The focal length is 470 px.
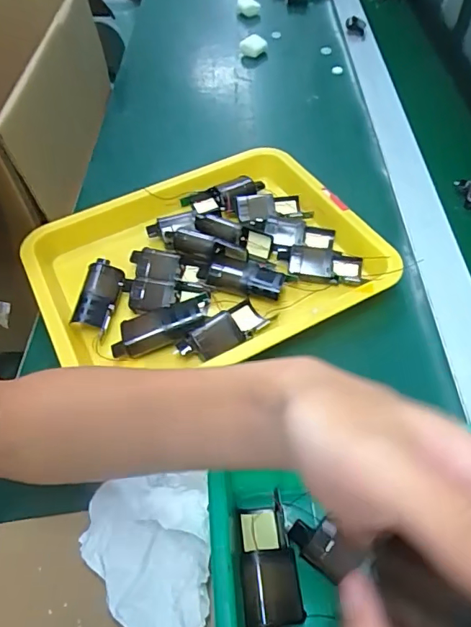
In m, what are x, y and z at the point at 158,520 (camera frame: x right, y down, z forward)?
(-0.052, 0.142, 0.321)

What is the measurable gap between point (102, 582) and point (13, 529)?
3.31 inches

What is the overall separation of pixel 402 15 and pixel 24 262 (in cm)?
100.6

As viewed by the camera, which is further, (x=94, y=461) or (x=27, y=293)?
(x=27, y=293)

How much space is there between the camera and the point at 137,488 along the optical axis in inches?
14.04

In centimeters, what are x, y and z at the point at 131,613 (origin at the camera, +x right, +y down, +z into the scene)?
(-6.7, 19.4, 30.3)

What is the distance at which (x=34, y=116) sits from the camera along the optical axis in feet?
2.451

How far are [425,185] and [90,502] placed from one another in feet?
3.086

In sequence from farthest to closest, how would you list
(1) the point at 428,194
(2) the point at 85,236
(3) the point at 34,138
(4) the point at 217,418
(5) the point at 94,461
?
(1) the point at 428,194
(3) the point at 34,138
(2) the point at 85,236
(5) the point at 94,461
(4) the point at 217,418

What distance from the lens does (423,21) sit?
3.482 ft

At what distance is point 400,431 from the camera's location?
138 millimetres

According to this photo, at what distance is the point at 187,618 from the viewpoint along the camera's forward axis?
29.8 centimetres

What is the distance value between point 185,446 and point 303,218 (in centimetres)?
36.4

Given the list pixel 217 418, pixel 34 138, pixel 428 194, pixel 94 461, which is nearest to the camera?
pixel 217 418

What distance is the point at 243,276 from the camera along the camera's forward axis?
1.541 ft

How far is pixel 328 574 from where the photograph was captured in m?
0.313

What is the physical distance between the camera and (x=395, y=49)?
1.116 metres

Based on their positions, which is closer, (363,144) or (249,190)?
(249,190)

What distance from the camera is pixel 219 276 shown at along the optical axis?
1.564 ft

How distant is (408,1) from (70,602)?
3.959ft

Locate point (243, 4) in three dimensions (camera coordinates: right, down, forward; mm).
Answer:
(15, -620, 940)

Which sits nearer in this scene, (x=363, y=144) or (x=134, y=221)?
(x=134, y=221)

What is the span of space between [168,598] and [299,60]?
2.778 feet
